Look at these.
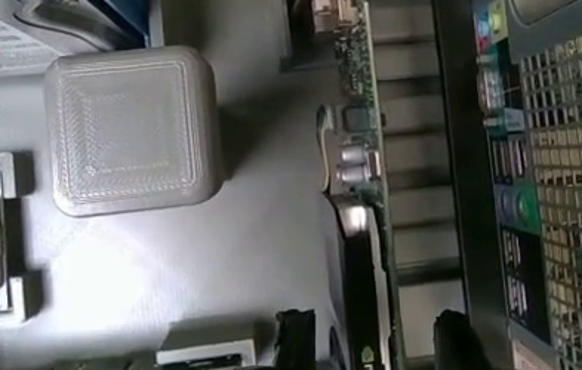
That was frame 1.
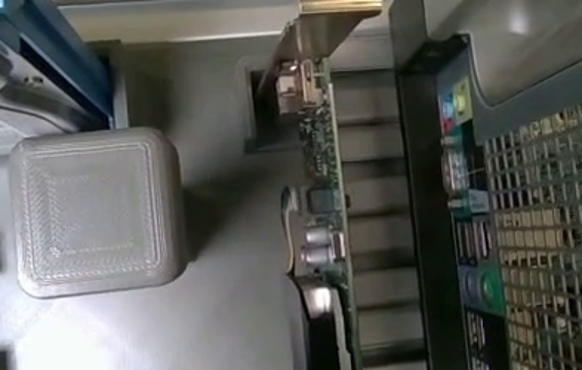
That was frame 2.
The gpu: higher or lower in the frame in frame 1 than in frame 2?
Higher
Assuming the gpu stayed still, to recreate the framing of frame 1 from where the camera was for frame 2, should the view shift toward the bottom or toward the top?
Toward the bottom
